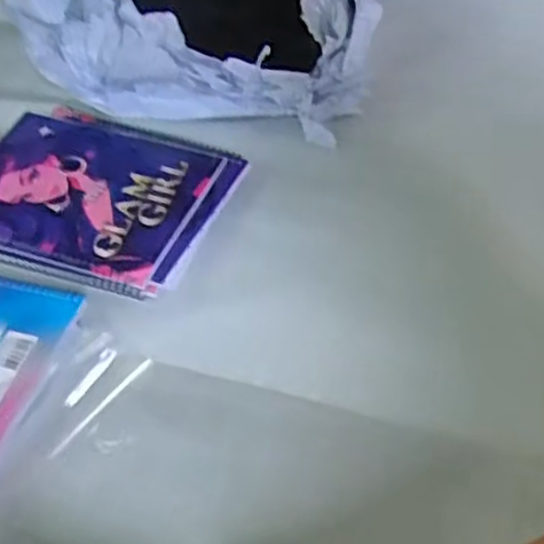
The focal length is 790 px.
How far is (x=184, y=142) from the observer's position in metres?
0.687

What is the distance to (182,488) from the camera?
498mm

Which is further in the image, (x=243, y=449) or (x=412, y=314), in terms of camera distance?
(x=412, y=314)

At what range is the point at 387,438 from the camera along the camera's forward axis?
50.7 centimetres

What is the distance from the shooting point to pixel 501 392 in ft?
1.696

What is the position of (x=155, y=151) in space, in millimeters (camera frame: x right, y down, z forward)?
(-100, -103, 678)

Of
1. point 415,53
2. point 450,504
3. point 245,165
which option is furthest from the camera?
point 415,53

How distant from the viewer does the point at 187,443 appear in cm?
51.6

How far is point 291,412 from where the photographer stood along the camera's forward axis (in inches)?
20.58

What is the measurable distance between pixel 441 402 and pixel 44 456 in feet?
0.843

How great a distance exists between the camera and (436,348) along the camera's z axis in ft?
1.784

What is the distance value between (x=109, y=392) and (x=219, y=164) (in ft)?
0.705

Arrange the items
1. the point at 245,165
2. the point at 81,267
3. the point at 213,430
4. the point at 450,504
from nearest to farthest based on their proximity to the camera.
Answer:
1. the point at 450,504
2. the point at 213,430
3. the point at 81,267
4. the point at 245,165

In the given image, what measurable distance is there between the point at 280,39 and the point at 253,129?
81mm

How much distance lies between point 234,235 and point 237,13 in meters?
0.208

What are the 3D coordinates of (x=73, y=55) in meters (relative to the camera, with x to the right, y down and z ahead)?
(-0.182, -0.199, 0.729)

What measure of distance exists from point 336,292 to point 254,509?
0.171 m

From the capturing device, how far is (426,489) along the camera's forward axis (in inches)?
18.94

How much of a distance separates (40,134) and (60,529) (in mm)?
355

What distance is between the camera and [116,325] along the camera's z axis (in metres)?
0.569

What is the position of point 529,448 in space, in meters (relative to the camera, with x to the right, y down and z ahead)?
(0.159, 0.109, 0.490)

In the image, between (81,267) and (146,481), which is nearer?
(146,481)

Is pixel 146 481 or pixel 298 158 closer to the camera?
pixel 146 481
